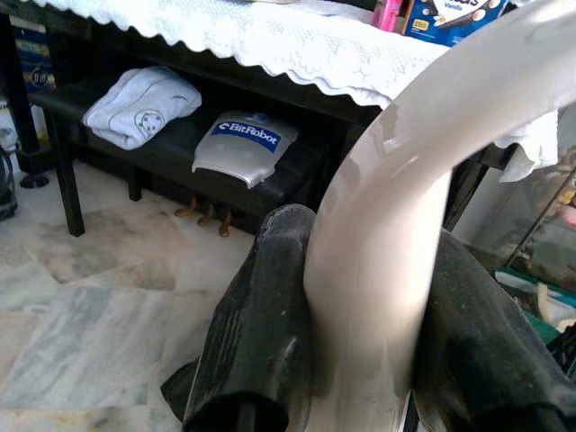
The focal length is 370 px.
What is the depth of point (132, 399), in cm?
78.6
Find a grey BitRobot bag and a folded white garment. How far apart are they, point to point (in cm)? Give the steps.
Grey BitRobot bag: at (247, 144), depth ≈ 75.1 cm
Folded white garment: at (144, 103), depth ≈ 78.5 cm
Gap across the image ≈ 24.6 cm
Depth gap = 78.5 − 75.1 = 3.4 cm
Distance = √(gap across the image² + depth gap²) = √(24.6² + 3.4²) = 24.8 cm
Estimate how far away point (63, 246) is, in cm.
107.9
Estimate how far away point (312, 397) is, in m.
0.068
